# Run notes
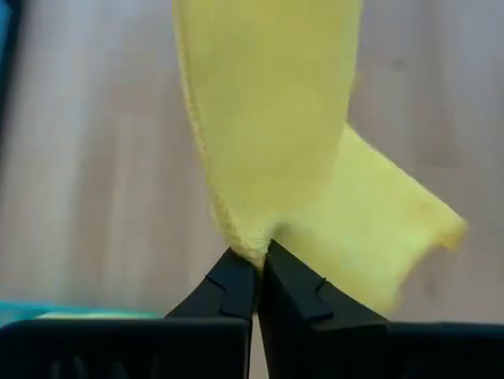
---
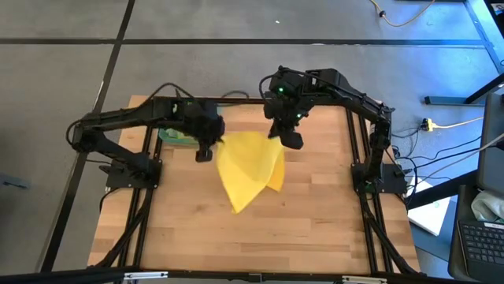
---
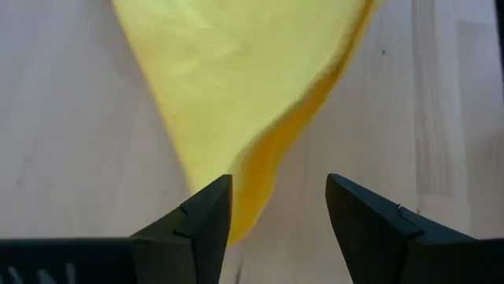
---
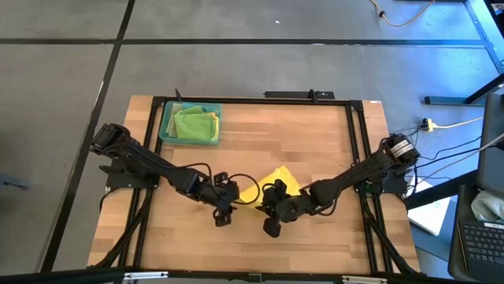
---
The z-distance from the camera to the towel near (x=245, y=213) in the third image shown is 19.2 cm.
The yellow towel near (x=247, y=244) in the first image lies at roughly 9.5 cm from the camera.
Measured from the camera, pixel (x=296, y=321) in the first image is 6.3 cm away.
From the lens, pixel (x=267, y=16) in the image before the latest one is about 23.3 cm away.
